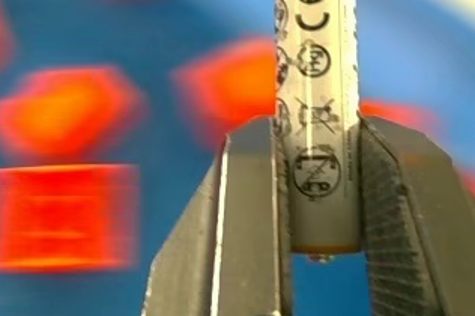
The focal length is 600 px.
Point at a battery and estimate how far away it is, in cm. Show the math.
Pixel: (314, 110)
Endpoints: (275, 107), (360, 107)
Apparent span = 360 - 275 = 85 px
Physical span ≈ 1.3 cm
Distance = focal length * physical span / apparent span = 600 * 1.3 / 85 = 9.2 cm
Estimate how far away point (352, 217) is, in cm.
8.8
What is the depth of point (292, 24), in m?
0.10
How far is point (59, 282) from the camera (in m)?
0.17
